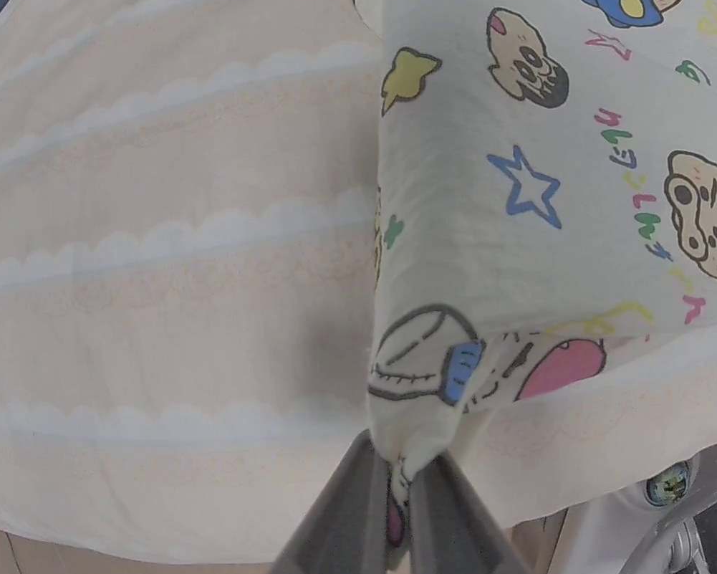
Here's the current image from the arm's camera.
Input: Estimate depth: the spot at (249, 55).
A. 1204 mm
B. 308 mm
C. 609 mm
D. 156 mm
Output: D
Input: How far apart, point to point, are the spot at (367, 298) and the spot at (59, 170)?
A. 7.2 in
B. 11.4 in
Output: A
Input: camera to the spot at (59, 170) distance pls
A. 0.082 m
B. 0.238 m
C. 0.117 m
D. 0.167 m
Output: D
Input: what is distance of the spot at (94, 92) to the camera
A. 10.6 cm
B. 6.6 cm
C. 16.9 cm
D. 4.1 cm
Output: C
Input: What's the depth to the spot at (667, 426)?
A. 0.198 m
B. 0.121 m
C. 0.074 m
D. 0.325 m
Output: B
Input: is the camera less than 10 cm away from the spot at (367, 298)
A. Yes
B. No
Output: B
